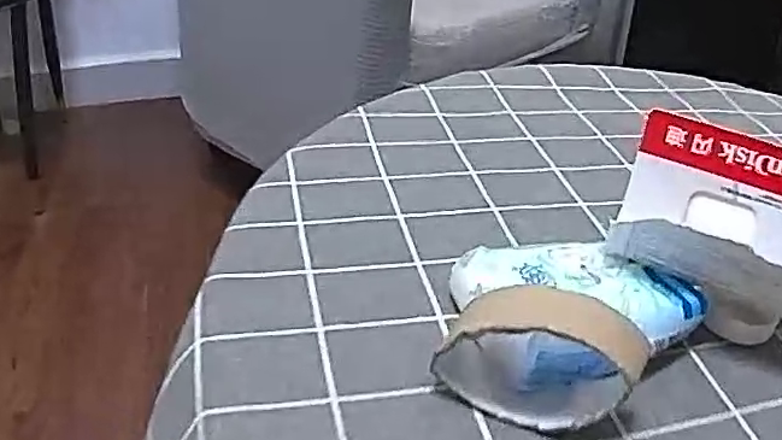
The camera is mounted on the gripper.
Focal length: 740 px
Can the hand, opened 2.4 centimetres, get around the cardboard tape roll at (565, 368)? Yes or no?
no
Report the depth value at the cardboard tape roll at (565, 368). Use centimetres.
Roughly 21.5 centimetres.
